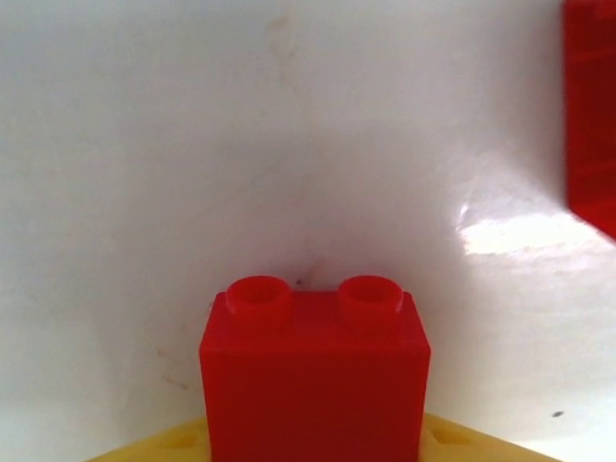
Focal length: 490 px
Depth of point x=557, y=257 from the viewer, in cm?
roughly 8.1 cm
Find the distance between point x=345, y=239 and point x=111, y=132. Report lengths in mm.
roughly 38 mm
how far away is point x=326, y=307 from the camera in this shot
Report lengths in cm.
roughly 7.4 cm
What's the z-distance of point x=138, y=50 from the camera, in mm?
roughly 68 mm
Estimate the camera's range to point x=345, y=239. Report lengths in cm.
roughly 7.9 cm
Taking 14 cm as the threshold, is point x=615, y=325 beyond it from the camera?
no
